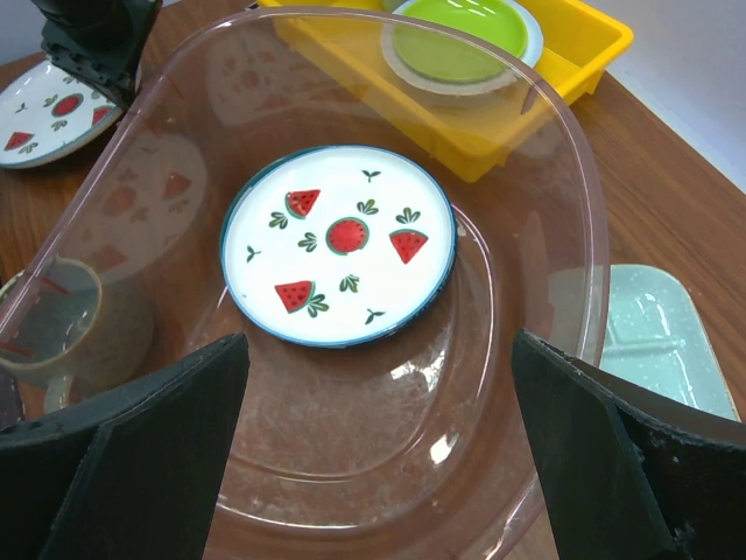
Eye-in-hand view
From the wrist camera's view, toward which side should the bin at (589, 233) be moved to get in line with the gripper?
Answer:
Left.
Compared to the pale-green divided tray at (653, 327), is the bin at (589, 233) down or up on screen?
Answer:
Up.
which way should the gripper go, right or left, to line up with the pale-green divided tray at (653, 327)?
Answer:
Right.
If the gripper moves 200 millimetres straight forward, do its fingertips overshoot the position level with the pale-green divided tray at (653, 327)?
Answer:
Yes.
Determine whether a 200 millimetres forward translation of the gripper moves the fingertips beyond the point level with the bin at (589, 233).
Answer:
Yes.
